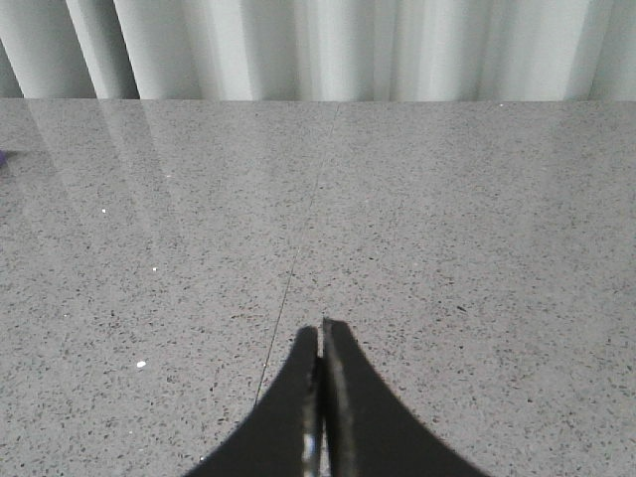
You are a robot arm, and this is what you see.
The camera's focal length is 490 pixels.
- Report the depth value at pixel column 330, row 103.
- ~25.0 inches
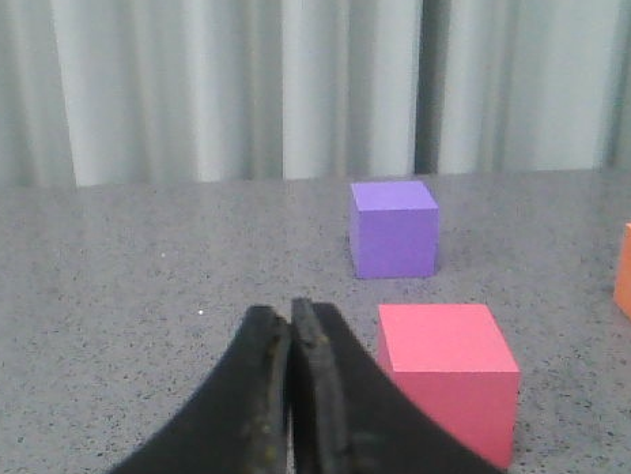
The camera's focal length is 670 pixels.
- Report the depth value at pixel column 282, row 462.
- ~3.4 inches
